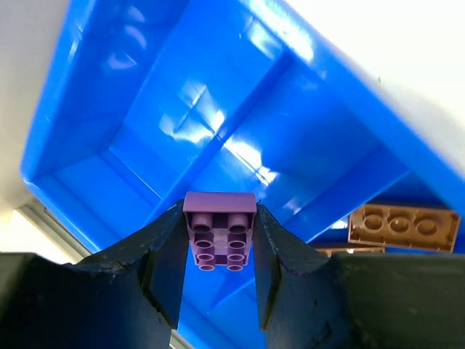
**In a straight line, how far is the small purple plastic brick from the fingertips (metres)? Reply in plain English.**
I'd put it at 0.018 m.

